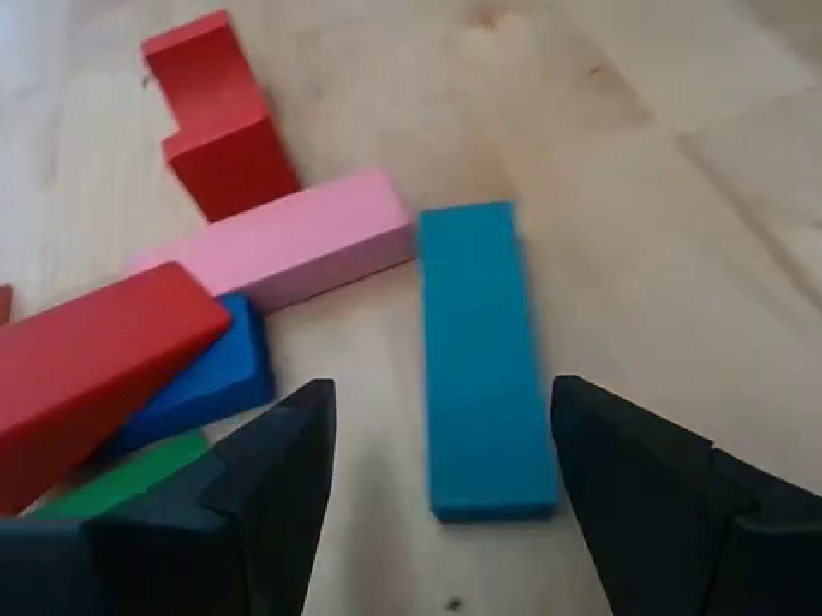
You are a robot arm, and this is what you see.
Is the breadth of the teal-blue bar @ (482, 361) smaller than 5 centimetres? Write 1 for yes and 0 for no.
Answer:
1
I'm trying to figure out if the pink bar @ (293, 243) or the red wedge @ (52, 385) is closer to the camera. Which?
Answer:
the red wedge
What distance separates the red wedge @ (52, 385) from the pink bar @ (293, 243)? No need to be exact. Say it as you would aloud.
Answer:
six centimetres
